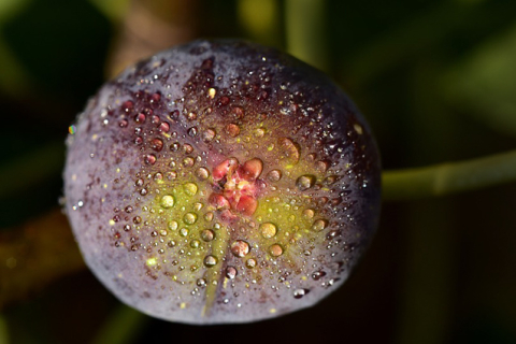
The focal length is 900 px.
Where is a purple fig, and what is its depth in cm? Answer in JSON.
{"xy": [221, 183], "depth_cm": 12.5}
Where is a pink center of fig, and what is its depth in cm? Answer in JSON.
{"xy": [237, 187], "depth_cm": 12.5}
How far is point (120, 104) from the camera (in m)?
0.14
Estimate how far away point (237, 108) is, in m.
0.13
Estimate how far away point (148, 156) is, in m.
0.13
